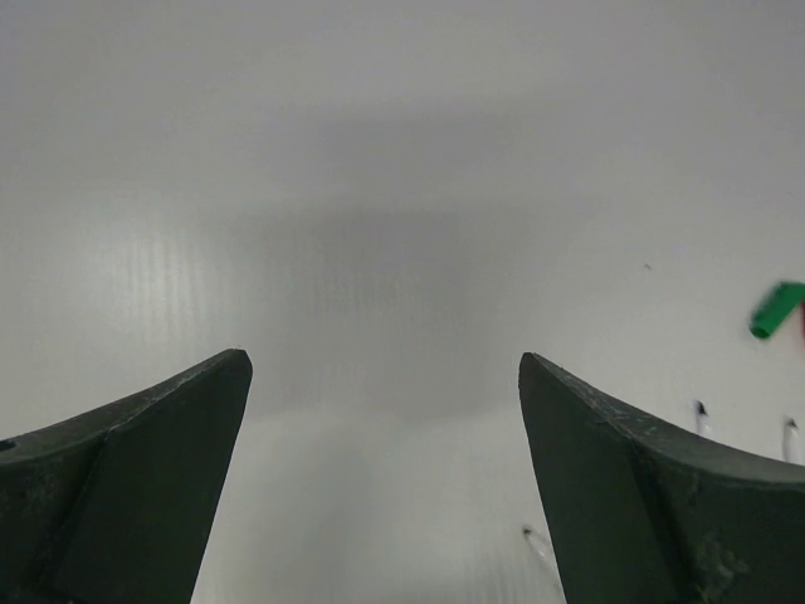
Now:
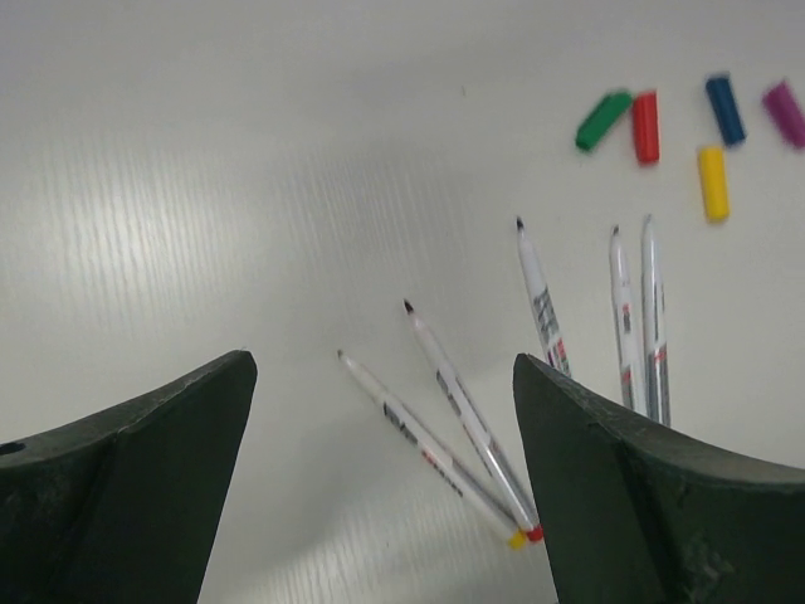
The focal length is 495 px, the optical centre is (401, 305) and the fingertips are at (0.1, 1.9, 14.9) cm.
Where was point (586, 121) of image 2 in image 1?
[763, 309]
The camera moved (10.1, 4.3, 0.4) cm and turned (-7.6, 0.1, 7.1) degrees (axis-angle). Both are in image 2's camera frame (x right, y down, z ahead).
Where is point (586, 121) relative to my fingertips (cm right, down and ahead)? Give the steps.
Match in image 1: (763, 309)
Lens distortion: small
Corrected for the turn = (763, 309) rotated by (7.6, -0.1, -7.1) degrees = (760, 198)
Shift in x = 760 - 586 = 174 px
Pixels from centre = 760 - 401 = 359 px
Depth = (focal length * move right - pixels from centre * move ahead) / shift = (495 * 10.1 - 359 * 0.4) / 174 = (4999.5 - 143.6) / 174 = 4855.9 / 174 = 27.9 cm
Right of the camera ≈ 10.6 cm
Down from the camera ≈ -10.5 cm
From the fingertips = (right, down, depth) - fingertips = (10.6, -10.5, 27.9) - (0.1, 1.9, 14.9) = (10.5, -12.4, 13.0) cm
Would the fingertips close on that exact spot? no
